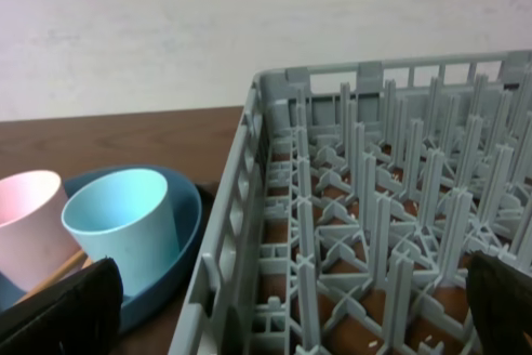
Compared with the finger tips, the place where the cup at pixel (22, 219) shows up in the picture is higher.
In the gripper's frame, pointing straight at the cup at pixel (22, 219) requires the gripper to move down.
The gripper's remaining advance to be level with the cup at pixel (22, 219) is 5.3 in.
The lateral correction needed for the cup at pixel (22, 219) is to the left.
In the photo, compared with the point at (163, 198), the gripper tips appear lower.
